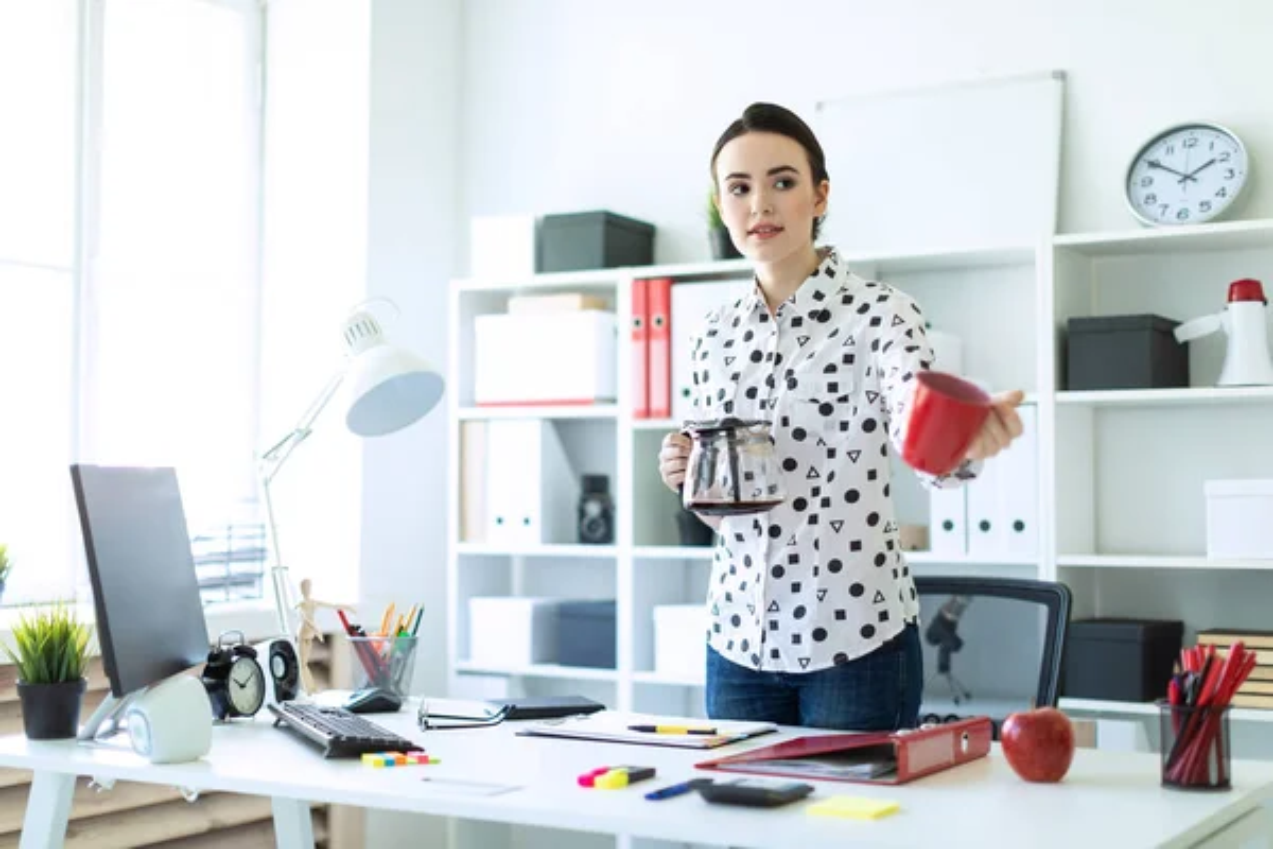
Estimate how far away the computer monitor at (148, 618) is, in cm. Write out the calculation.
Opposite edges: (94, 464), (106, 734)
Actual size ≈ 37.7 cm
Apparent size = sqrt((106 - 94)^2 + (734 - 464)^2) = 270 px
Focal length ≈ 1590 px
Distance from the camera = focal length * actual size / apparent size = 1590 * 37.7 / 270 = 222.0 cm
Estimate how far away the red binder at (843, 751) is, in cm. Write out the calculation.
Opposite edges: (697, 768), (992, 736)
Actual size ≈ 34.2 cm
Apparent size = sqrt((992 - 697)^2 + (768 - 736)^2) = 297 px
Distance from the camera = focal length * actual size / apparent size = 1590 * 34.2 / 297 = 183.1 cm
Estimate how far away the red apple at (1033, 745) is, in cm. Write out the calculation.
Opposite edges: (1040, 707), (1040, 784)
Actual size ≈ 8.4 cm
Apparent size = 784 - 707 = 77 px
Distance from the camera = focal length * actual size / apparent size = 1590 * 8.4 / 77 = 173.5 cm
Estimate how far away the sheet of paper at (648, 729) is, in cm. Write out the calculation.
Opposite edges: (518, 734), (777, 727)
Actual size ≈ 34.5 cm
Apparent size = sqrt((777 - 518)^2 + (734 - 727)^2) = 259 px
Distance from the camera = focal length * actual size / apparent size = 1590 * 34.5 / 259 = 211.8 cm
